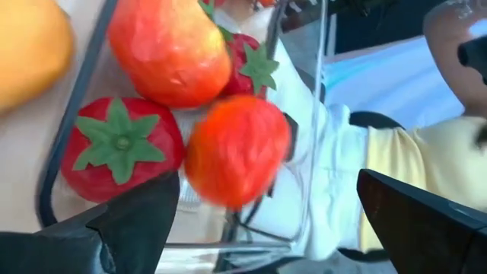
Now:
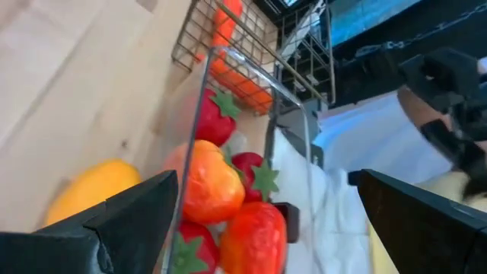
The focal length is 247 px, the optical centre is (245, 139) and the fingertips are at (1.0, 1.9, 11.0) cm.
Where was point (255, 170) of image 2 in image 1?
[248, 52]
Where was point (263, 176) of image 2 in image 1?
[258, 66]
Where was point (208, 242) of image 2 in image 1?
[167, 125]
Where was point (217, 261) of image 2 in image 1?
[181, 156]
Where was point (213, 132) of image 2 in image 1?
out of view
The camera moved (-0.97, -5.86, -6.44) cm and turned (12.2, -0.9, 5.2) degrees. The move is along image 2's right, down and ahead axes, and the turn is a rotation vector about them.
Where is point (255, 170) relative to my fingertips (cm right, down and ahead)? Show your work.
Same point in image 1: (248, 52)
Lens distortion: small
Corrected for the turn = (248, 52) rotated by (-12.2, 0.9, -5.2) degrees = (246, 108)
Parallax in y = 108 - 170 = -62 px
Pixels from centre = 108 - 139 = -31 px
Depth = (focal length · move down - pixels from centre · move ahead) / parallax = (247 · (-5.86) - (-31) · (-6.44)) / (-62) = (-1447.42 - 199.64) / (-62) = -1647.06 / (-62) = 26.6 cm
Right of the camera = (x - centre x) · depth / focal length = (255 - 245) · 26.6 / 247 = 1.1 cm
Down from the camera = (y - centre y) · depth / focal length = (170 - 139) · 26.6 / 247 = 3.3 cm
Offset = (right, down, depth) - fingertips = (1.1, 3.3, 26.6) - (1.0, 1.9, 11.0) = (0.1, 1.4, 15.6) cm
Between the fingers? no
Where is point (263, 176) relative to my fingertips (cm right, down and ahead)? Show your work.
Same point in image 1: (258, 66)
Lens distortion: small
Corrected for the turn = (258, 66) rotated by (-12.2, 0.9, -5.2) degrees = (257, 119)
Parallax in y = 119 - 176 = -57 px
Pixels from centre = 119 - 139 = -20 px
Depth = (focal length · move down - pixels from centre · move ahead) / parallax = (247 · (-5.86) - (-20) · (-6.44)) / (-57) = (-1447.42 - 128.8) / (-57) = -1576.22 / (-57) = 27.7 cm
Right of the camera = (x - centre x) · depth / focal length = (263 - 245) · 27.7 / 247 = 2.0 cm
Down from the camera = (y - centre y) · depth / focal length = (176 - 139) · 27.7 / 247 = 4.1 cm
Offset = (right, down, depth) - fingertips = (2.0, 4.1, 27.7) - (1.0, 1.9, 11.0) = (1.0, 2.2, 16.7) cm
Between the fingers? no
